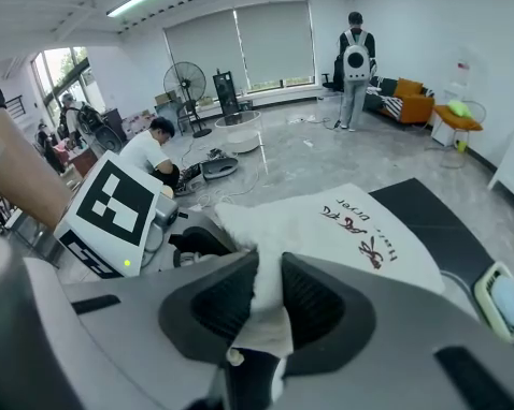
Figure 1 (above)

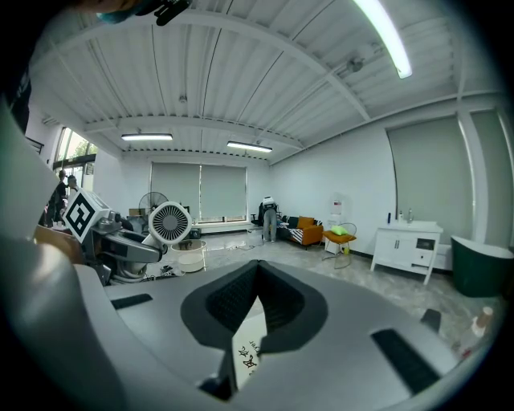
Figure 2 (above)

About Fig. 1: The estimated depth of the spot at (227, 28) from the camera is 229 centimetres.
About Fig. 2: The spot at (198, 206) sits 394 centimetres from the camera.
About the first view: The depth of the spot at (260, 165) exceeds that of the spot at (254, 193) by 31 centimetres.
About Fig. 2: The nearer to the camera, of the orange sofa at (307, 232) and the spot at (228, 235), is the orange sofa at (307, 232).
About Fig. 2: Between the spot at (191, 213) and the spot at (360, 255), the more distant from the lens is the spot at (191, 213).
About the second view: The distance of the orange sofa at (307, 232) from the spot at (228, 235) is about 251 centimetres.
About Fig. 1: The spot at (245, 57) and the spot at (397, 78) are 326 centimetres apart.
